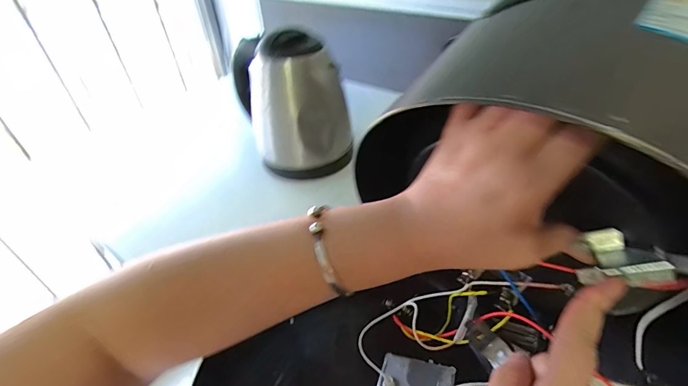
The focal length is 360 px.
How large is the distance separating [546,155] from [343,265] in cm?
12.3

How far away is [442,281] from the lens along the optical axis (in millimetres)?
337

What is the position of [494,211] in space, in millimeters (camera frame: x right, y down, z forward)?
(78, 10, 185)

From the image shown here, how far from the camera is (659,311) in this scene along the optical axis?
0.726 feet

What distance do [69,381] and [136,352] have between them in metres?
0.032

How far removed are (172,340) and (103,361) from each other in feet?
0.118

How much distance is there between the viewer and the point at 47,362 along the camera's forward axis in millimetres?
190

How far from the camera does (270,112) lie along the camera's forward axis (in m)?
0.512

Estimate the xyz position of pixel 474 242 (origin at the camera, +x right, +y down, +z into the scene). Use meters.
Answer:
(0.073, 0.027, 0.198)

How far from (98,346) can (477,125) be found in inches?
9.68

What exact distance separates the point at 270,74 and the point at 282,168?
140 millimetres

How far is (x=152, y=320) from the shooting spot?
8.26 inches

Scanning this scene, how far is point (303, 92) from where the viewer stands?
1.576 ft

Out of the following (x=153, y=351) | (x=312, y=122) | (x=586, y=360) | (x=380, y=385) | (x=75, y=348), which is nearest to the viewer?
(x=586, y=360)

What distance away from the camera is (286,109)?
503mm

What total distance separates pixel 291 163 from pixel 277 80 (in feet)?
0.400

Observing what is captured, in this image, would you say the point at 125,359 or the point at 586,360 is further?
the point at 125,359

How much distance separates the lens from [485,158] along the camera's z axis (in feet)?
0.611

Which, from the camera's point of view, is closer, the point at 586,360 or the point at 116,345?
the point at 586,360

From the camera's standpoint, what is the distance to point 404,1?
163.2cm

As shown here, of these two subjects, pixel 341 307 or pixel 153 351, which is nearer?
pixel 153 351

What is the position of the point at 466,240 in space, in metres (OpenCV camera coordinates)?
(0.068, 0.026, 0.198)

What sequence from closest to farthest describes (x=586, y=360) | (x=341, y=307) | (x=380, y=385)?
(x=586, y=360) → (x=380, y=385) → (x=341, y=307)
